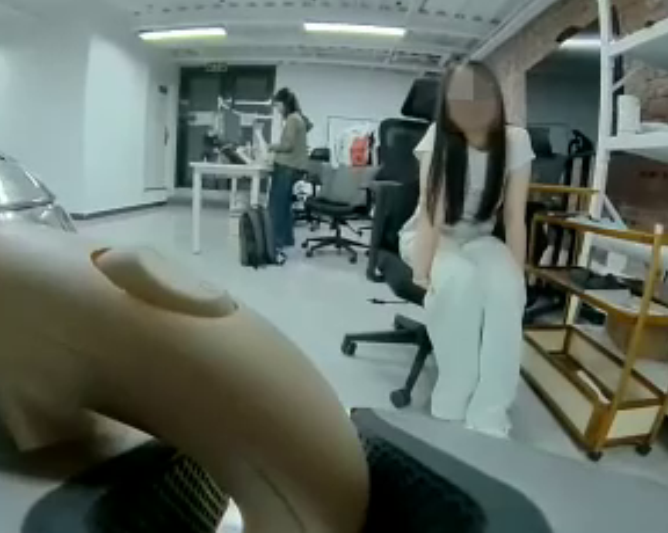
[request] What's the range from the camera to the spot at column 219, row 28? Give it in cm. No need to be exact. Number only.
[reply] 343
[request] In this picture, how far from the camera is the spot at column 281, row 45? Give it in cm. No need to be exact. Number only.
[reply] 413
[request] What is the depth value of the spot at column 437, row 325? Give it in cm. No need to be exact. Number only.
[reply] 101
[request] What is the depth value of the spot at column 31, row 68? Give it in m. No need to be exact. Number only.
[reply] 3.02
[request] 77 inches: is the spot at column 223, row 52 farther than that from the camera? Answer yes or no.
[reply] Yes
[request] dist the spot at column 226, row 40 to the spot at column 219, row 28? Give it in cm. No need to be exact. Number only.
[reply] 68
